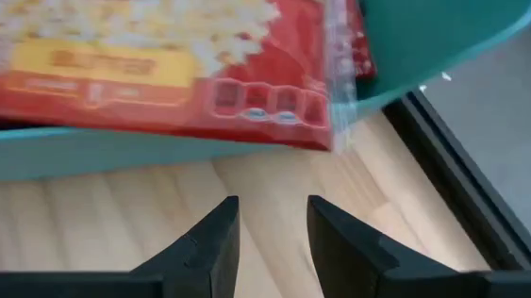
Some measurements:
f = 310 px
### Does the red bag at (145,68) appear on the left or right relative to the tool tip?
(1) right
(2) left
2

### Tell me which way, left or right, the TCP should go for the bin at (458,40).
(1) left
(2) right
2

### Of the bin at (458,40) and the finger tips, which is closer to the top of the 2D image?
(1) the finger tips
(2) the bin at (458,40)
2

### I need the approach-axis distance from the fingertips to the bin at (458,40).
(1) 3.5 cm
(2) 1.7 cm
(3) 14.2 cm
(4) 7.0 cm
1

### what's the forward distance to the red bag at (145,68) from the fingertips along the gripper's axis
1.9 cm

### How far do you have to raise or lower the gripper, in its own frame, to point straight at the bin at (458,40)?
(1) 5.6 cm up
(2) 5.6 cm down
1

